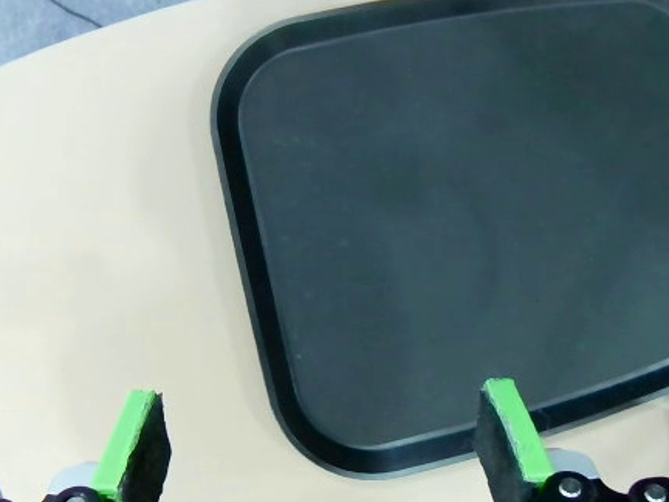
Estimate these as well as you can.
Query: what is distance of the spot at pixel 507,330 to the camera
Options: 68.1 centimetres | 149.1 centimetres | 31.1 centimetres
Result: 31.1 centimetres
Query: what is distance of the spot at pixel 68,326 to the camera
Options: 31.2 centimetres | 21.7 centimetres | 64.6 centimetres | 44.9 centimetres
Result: 31.2 centimetres
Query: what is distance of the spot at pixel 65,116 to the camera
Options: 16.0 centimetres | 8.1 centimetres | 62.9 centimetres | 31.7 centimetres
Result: 31.7 centimetres
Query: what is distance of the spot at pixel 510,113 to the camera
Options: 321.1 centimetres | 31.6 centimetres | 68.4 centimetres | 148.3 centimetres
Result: 31.6 centimetres
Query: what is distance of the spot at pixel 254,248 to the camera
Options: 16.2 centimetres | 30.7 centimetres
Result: 30.7 centimetres
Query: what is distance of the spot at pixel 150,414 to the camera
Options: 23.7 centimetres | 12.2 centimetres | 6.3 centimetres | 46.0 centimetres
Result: 12.2 centimetres
